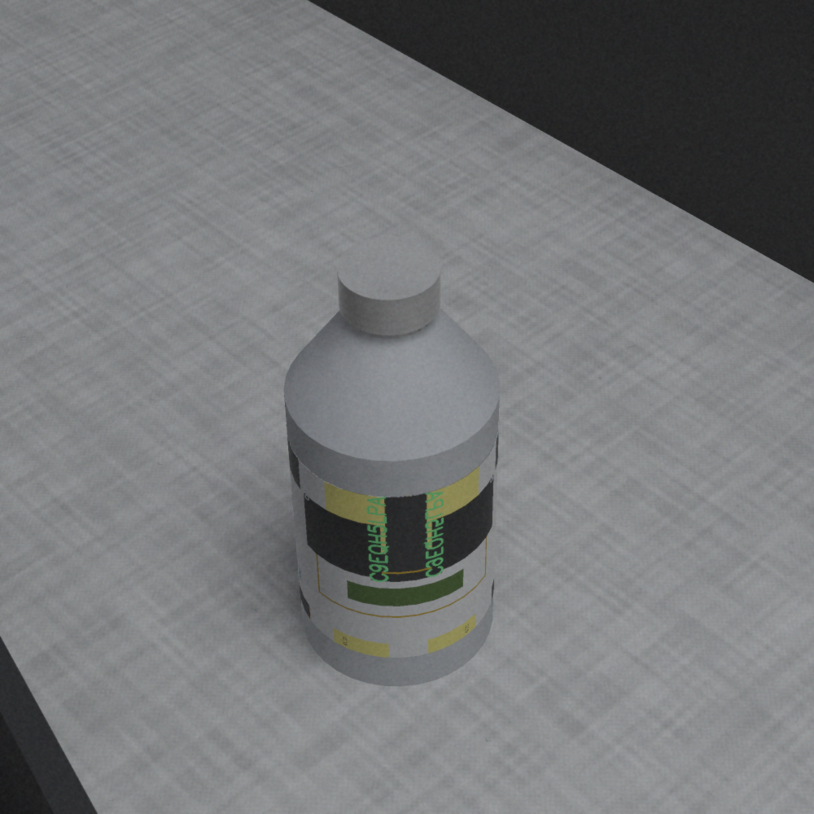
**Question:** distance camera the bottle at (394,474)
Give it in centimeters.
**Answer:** The bottle at (394,474) appears at a camera distance of 51.5 centimeters.

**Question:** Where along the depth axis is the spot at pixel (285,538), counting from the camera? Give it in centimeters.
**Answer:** The distance between the lens and the spot at pixel (285,538) is 63.2 centimeters.

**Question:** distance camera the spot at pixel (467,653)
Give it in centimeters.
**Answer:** Looking through the camera, the spot at pixel (467,653) is about 58.6 centimeters away.

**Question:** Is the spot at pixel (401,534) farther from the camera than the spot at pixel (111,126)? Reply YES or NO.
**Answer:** NO.

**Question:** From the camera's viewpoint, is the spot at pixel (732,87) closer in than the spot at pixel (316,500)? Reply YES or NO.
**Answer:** NO.

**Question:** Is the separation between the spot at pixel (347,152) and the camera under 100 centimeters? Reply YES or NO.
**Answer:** YES.

